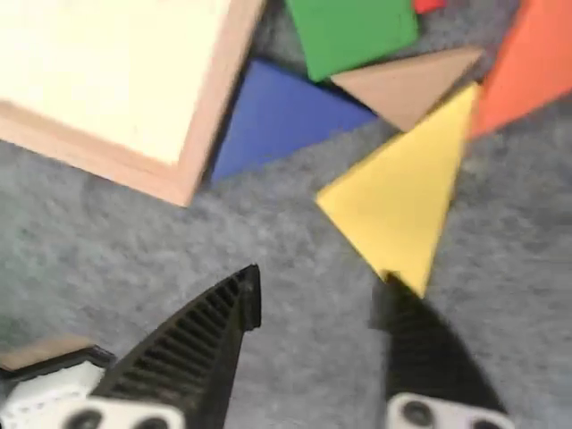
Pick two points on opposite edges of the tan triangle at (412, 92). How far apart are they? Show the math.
Real size: about 2.2 cm
Opposite edges: (405, 59), (418, 122)
Apparent size = sqrt((418 - 405)^2 + (122 - 59)^2) = 64 px
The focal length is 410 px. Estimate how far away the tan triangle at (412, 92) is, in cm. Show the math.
Distance = focal length * real size / apparent size = 410 * 2.2 / 64 = 14.1 cm
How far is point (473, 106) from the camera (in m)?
0.14
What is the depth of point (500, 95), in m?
0.14
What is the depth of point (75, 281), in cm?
19.1
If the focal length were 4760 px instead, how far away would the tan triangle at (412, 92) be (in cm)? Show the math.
Distance = focal length * real size / apparent size = 4760 * 2.2 / 64 = 163.6 cm
